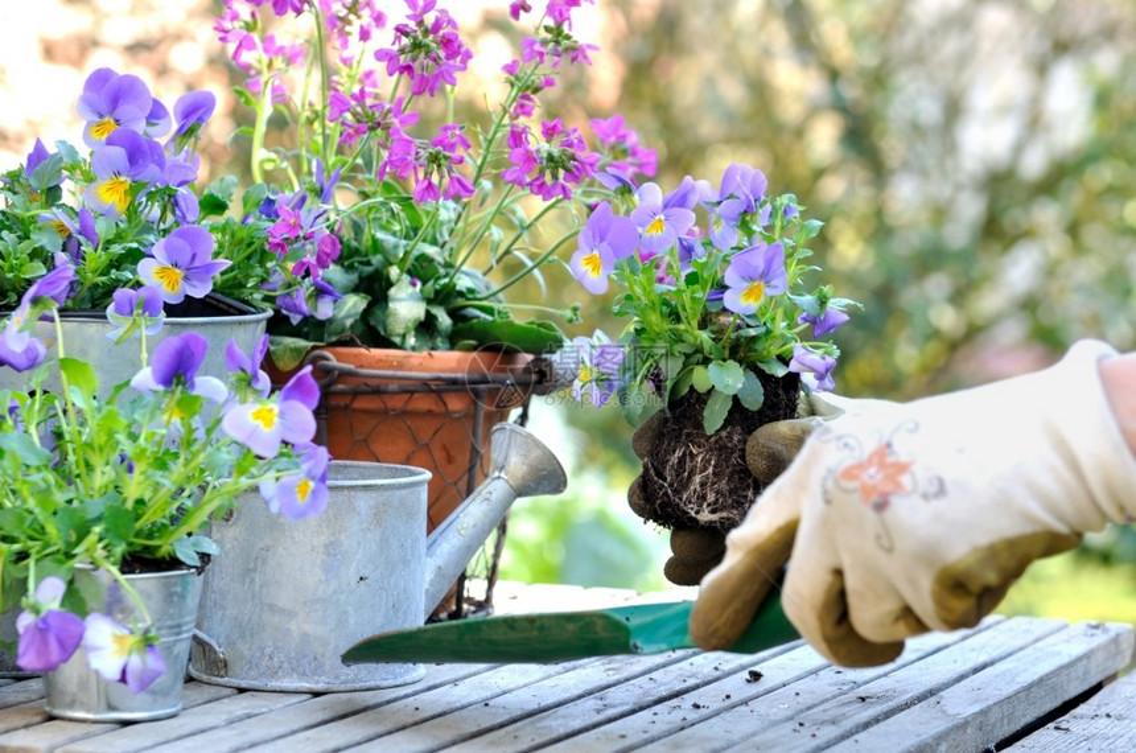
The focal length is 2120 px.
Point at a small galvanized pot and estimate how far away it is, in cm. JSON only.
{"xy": [122, 608], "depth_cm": 84.9}
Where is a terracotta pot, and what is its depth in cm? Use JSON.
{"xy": [419, 412], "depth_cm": 107.2}
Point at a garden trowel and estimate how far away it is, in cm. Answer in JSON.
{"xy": [564, 637], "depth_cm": 85.4}
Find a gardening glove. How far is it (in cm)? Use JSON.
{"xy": [760, 463], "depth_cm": 96.9}
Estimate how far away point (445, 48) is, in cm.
103.9
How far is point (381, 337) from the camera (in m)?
1.11
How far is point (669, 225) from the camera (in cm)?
98.2
